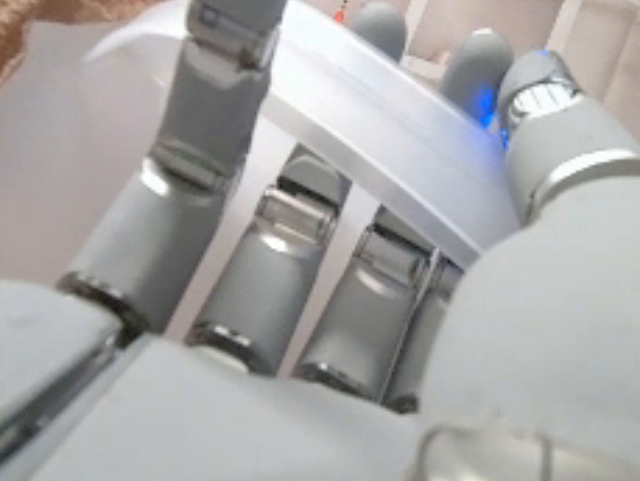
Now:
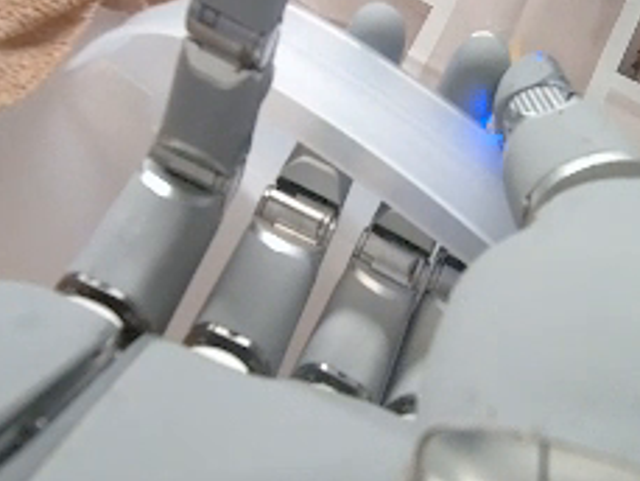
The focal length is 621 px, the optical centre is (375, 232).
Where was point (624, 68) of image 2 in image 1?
out of view
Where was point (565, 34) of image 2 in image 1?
out of view
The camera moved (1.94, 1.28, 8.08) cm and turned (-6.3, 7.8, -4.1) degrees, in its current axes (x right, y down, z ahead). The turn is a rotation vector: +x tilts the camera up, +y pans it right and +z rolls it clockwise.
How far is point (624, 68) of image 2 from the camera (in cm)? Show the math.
Same point in image 1: out of view, so can't triangulate
Depth ≈ 56.6 cm
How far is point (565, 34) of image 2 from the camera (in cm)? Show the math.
Same point in image 1: out of view, so can't triangulate
Depth ≈ 57.5 cm
